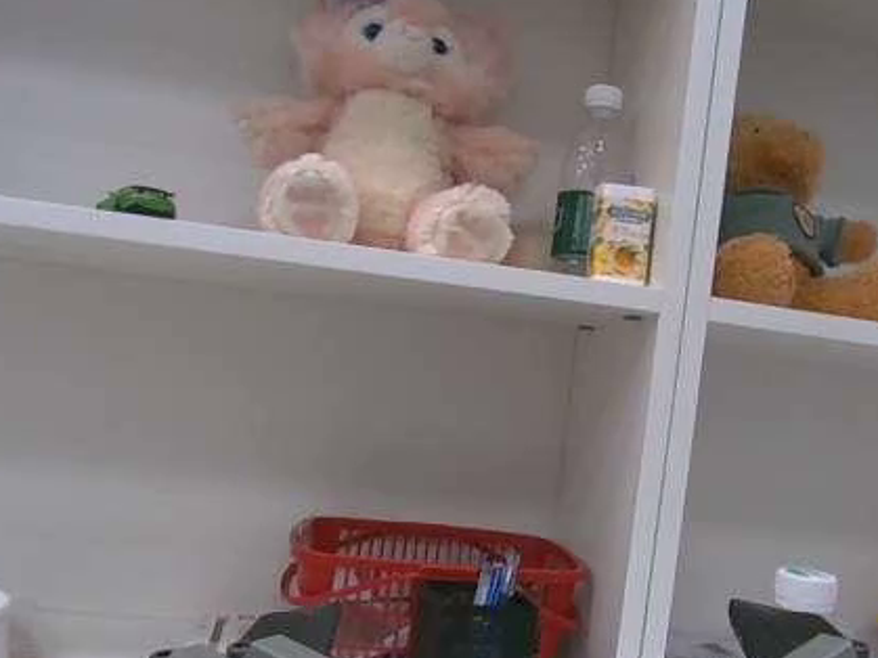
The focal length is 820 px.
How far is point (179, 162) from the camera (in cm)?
76.9
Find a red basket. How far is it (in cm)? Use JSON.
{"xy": [432, 566], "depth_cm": 63.5}
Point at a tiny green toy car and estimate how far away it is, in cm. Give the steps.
Position in the image: (137, 200)
Endpoints: (105, 195), (175, 205)
Size in the image = √((175 - 105)² + (205 - 195)²) = 71 px
Actual size ≈ 4.9 cm
Depth = focal length × actual size / size in the image = 820 × 4.9 / 71 = 56.6 cm
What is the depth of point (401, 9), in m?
0.684
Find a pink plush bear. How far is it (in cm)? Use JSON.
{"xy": [384, 118], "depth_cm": 67.0}
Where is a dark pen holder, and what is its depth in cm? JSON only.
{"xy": [472, 629], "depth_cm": 56.5}
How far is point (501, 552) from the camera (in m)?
0.830
